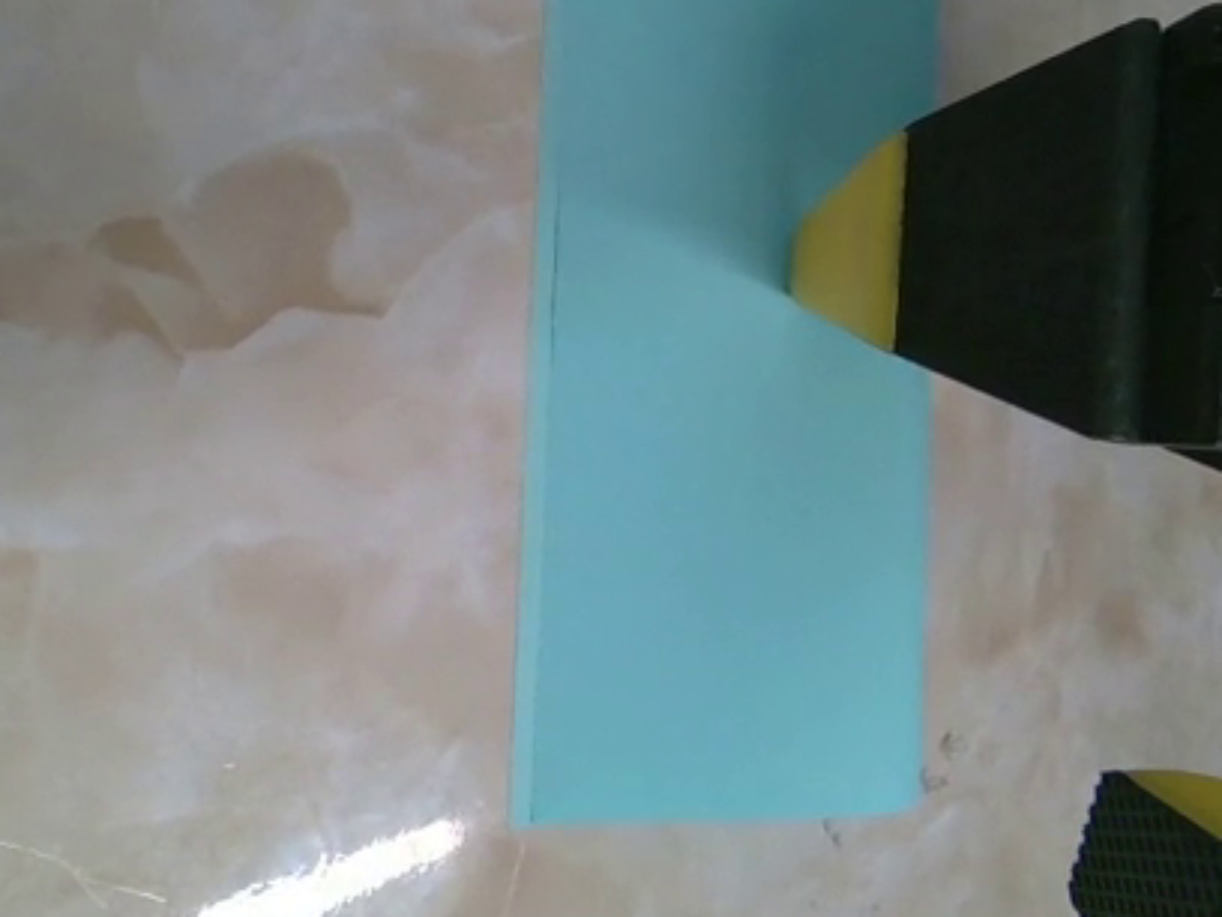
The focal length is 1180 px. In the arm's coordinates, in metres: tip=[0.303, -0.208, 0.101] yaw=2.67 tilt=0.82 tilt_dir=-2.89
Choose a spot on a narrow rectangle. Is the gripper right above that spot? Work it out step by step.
Narrow rectangle: at (729, 322)
Where the gripper would land: (110, 661)
Gap right in the picture ≈ 0.123 m
Gap up in the picture ≈ 0.056 m
Picture right, in the arm's axes = (cos(yaw), sin(yaw)) = (cos(2.67), sin(2.67)) = (-0.891, 0.454)
Picture up, in the arm's axes = (-sin(yaw), cos(yaw)) = (-0.454, -0.891)
Move = gap right × picture right + gap up × picture up = 0.123 × (-0.891, 0.454) + 0.056 × (-0.454, -0.891) = (-0.135, 0.006) m
Goal = tip + move = (0.303, -0.208) + (-0.135, 0.006) = (0.168, -0.202) m
Distance to move = √((-0.135)² + 0.006²) = 0.135 m
Lined up (within 0.02 m)? 0.135 ≥ 0.02, so no
